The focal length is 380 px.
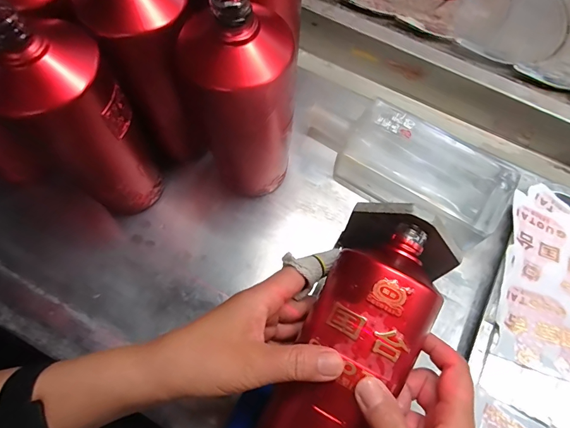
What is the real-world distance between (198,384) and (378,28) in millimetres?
451

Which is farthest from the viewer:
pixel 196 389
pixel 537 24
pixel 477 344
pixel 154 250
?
pixel 537 24

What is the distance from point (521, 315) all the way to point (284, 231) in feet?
0.85

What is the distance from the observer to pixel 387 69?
508mm

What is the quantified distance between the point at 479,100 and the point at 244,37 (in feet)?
1.13

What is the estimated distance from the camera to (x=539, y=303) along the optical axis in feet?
1.25

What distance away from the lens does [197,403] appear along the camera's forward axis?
337 millimetres

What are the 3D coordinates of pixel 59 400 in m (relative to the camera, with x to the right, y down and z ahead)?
(-0.140, 0.116, 0.237)

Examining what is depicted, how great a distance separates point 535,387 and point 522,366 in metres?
0.02

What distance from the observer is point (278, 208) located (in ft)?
1.42

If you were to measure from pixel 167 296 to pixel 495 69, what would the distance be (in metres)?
0.47

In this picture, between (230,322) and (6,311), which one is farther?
(6,311)

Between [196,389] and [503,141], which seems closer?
[196,389]

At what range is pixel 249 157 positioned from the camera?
14.70 inches

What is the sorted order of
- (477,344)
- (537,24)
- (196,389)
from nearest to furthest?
(196,389) → (477,344) → (537,24)

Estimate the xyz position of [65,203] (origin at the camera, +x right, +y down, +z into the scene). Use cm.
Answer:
(-24.4, -1.1, 43.1)

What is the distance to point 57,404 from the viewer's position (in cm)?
23.6

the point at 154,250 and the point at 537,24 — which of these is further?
the point at 537,24

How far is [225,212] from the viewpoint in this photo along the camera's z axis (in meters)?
0.43

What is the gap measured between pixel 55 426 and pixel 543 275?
1.476 feet

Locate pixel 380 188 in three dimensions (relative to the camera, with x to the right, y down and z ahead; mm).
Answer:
(102, -27, 399)

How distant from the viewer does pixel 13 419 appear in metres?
0.24

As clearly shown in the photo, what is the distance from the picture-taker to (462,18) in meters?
0.49
